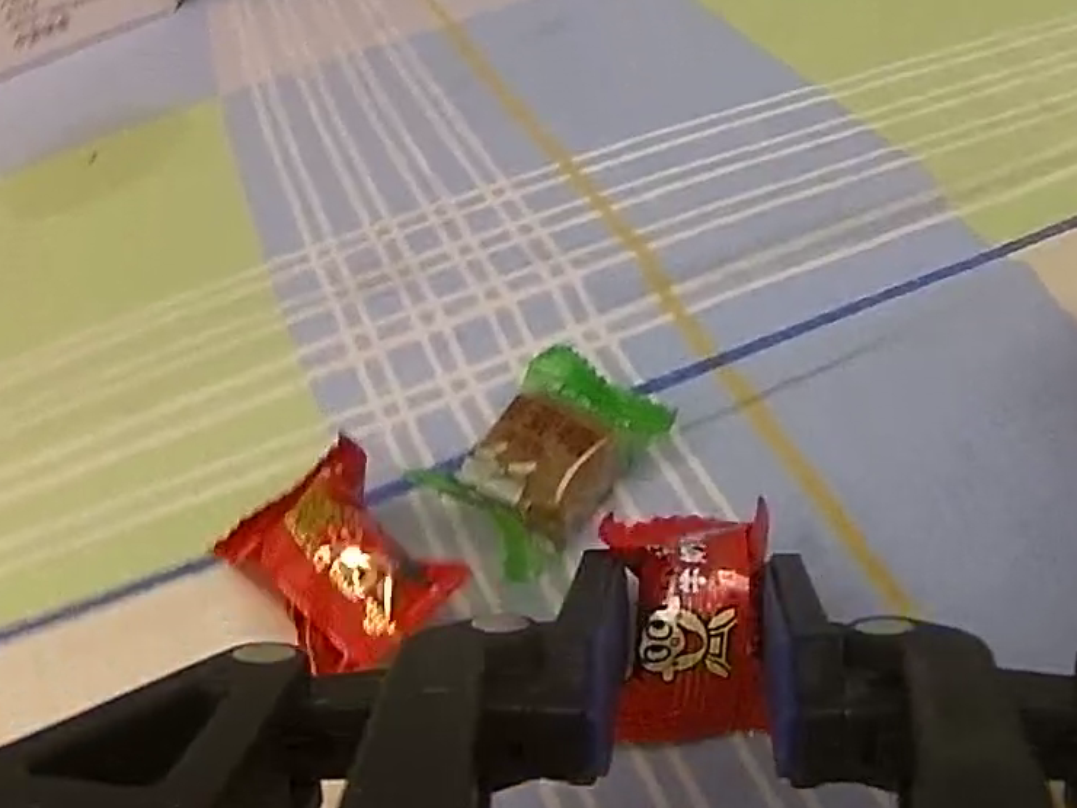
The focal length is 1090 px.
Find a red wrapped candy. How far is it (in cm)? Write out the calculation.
Position in the image: (687, 631)
Edges: (683, 515), (699, 742)
Span in the image = √((699 - 683)² + (742 - 515)²) = 228 px
Actual span ≈ 3.2 cm
Distance from the camera = focal length · actual span / span in the image = 1090 · 3.2 / 228 = 15.3 cm
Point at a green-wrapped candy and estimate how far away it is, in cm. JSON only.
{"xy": [542, 459], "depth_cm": 18.2}
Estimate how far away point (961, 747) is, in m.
0.078
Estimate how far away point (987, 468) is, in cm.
19.0
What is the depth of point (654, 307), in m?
0.226
